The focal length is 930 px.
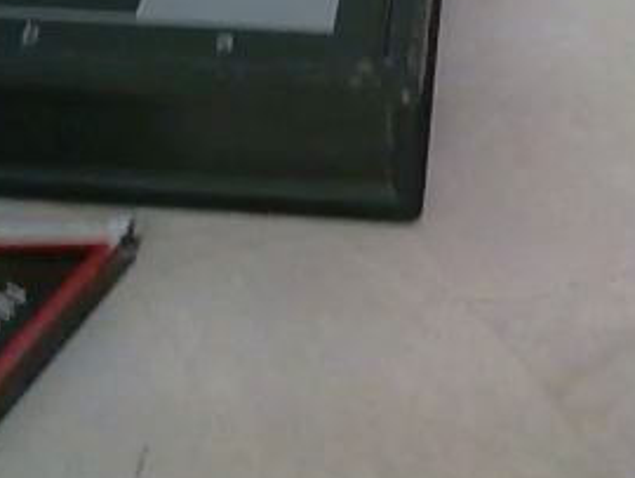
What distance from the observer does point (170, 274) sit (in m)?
0.207

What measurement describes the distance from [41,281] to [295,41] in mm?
73

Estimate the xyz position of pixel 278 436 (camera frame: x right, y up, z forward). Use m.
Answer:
(-0.007, -0.039, 0.182)

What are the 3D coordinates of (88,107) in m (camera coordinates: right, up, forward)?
(-0.046, 0.026, 0.195)

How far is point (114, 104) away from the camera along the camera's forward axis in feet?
0.635

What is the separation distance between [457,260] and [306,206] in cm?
3.6

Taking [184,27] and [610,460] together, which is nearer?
[610,460]

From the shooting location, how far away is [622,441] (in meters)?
0.174

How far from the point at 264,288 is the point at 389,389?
37mm

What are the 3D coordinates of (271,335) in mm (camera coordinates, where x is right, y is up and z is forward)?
(-9, -20, 195)

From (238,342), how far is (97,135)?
5.3cm

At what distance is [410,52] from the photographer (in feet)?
0.604

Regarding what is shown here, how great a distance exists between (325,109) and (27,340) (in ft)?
0.249

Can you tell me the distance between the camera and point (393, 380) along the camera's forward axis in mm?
187

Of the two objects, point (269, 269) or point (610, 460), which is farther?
point (269, 269)

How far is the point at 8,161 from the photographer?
0.214m

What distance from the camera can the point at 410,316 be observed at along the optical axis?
0.639 ft

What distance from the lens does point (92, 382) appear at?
0.634ft

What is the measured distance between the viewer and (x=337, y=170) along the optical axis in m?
0.201
